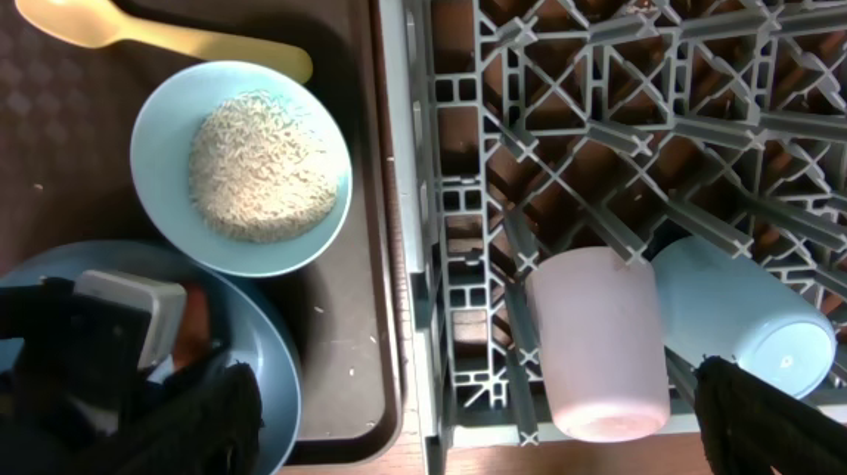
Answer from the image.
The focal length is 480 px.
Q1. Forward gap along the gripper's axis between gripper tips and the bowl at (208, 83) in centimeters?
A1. 19.2

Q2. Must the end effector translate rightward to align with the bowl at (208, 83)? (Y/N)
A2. N

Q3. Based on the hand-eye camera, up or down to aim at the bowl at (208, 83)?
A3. up

